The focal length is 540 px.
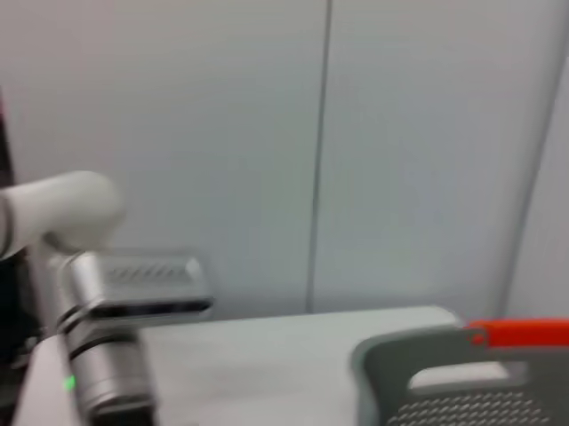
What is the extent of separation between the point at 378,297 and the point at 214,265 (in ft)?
0.827

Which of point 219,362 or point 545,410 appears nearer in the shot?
point 545,410

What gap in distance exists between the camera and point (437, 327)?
0.448 metres

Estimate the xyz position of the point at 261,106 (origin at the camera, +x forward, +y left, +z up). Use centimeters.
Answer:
(66.6, 3.5, 13.5)

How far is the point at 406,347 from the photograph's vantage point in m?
0.431

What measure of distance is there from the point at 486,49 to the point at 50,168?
0.558 metres

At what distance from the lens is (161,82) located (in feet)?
2.099

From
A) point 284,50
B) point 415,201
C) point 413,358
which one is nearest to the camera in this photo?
point 413,358

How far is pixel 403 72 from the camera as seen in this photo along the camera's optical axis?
67.3 cm

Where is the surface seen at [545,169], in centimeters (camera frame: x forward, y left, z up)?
(73.5, -34.5, 6.2)

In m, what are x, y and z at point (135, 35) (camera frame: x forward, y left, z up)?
(0.616, 0.175, 0.205)

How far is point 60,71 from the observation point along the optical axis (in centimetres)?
62.1

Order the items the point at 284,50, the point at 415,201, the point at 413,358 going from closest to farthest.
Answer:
the point at 413,358 → the point at 284,50 → the point at 415,201

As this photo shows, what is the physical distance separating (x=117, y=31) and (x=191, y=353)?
1.298ft

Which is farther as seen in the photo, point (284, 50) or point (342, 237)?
point (342, 237)

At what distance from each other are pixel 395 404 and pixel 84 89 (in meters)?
0.481

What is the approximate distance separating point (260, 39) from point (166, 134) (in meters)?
0.161

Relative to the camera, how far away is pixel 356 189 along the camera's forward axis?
73.1 centimetres

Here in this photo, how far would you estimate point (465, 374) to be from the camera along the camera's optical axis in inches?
24.73

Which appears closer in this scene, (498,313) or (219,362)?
(219,362)

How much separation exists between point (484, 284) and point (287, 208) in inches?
13.26

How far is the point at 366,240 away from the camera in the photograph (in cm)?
76.8

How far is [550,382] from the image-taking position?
47.9 cm
